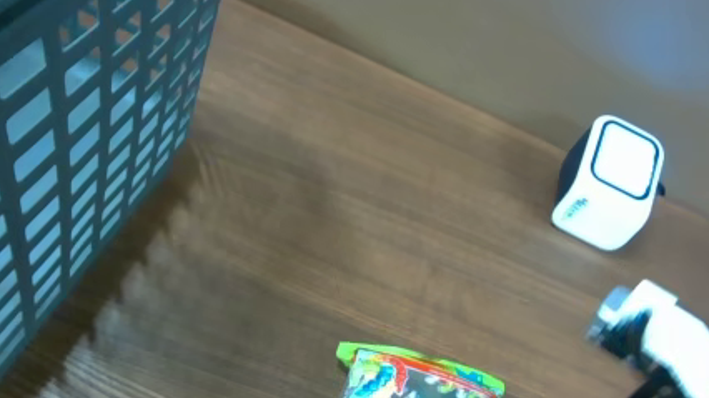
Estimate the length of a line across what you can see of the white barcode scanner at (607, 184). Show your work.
Real span ≈ 13.9 cm
Edges: (583, 238), (635, 127)
Span in pixels = √((635 − 583)² + (238 − 127)²) = 123 px
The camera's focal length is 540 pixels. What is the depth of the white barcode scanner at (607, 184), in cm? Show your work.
Distance = focal length × real span / span in pixels = 540 × 13.9 / 123 = 61.0 cm
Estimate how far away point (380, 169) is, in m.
0.58
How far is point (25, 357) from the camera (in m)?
0.37
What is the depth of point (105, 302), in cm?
40.8
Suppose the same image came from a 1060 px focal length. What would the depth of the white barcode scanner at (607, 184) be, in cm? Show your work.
Distance = focal length × real span / span in pixels = 1060 × 13.9 / 123 = 119.8 cm
